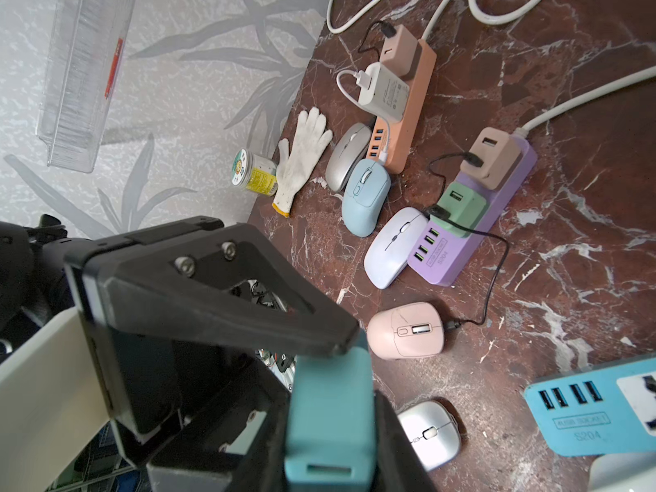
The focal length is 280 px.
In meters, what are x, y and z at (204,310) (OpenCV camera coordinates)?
(-0.038, 0.018, 0.085)

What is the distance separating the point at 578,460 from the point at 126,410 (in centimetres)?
32.7

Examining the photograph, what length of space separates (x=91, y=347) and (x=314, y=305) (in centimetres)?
8.4

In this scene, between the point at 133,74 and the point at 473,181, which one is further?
the point at 133,74

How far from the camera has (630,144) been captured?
0.231 m

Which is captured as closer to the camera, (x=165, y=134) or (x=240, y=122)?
(x=165, y=134)

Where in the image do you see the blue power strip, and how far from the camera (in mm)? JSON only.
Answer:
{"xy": [574, 430], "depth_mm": 211}

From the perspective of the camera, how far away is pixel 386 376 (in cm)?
36.9

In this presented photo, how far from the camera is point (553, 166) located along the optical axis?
0.267 metres

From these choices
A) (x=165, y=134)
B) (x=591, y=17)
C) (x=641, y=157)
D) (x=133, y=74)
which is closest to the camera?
(x=641, y=157)

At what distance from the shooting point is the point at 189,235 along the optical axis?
11.7 cm

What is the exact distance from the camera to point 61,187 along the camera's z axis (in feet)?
1.824

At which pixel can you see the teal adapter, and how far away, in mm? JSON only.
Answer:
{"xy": [329, 426], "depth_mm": 76}

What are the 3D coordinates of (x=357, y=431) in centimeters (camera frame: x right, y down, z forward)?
(0.8, 4.7, 7.5)

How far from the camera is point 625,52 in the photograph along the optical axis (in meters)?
0.241

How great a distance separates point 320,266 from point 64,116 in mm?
452

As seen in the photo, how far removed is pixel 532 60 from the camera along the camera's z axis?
0.294 m

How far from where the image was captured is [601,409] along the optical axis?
0.662 ft

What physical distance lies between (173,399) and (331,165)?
411mm
